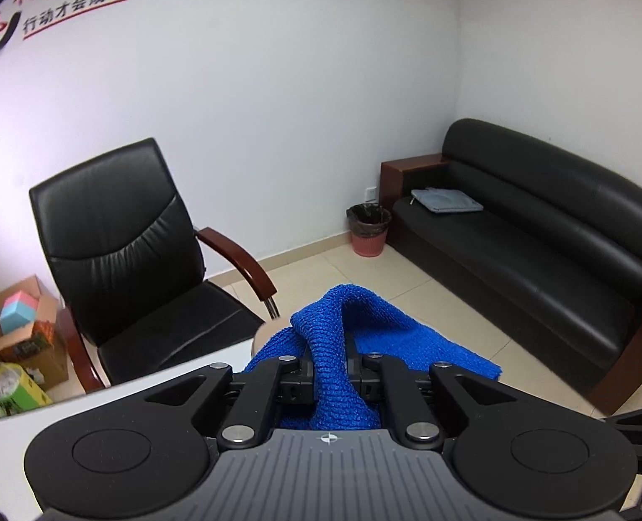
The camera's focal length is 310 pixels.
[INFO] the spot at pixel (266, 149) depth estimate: 1.5 m
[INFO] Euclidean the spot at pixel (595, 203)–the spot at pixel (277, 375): 1.8 m
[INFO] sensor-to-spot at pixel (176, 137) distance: 1.3 m
